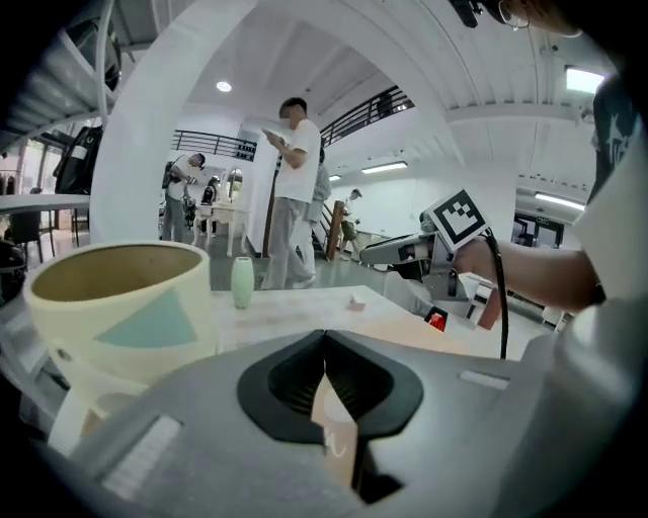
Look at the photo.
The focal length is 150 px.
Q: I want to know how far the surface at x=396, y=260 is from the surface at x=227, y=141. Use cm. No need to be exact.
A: Around 669 cm.
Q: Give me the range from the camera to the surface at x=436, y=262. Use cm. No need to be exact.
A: Around 17 cm.
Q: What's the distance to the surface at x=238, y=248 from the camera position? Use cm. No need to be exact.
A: Around 280 cm.
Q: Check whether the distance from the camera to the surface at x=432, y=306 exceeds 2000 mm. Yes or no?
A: No.
